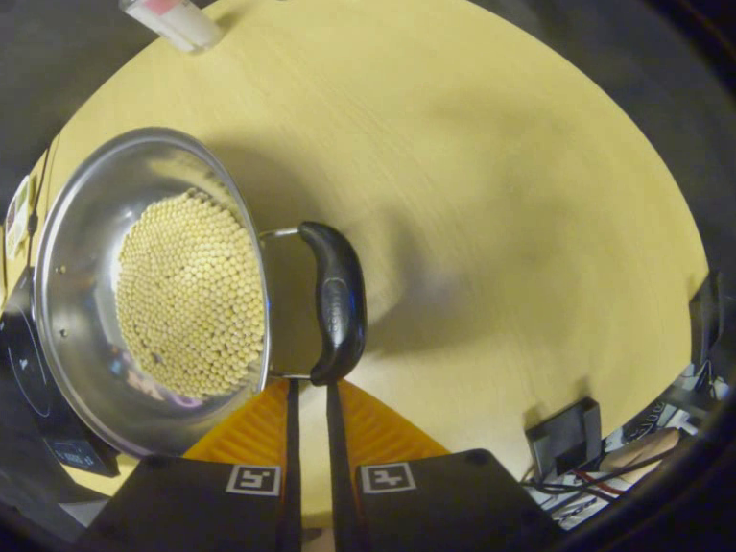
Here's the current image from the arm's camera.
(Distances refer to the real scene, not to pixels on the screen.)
Based on this photo, what's the distance between the spot at (389, 445) and the spot at (67, 128)? 69.4 centimeters
How much further from the lens than the spot at (389, 445) is the spot at (317, 333)? 11.1 centimeters
How much distance separates the camera from the spot at (436, 275)? 18.7 centimeters
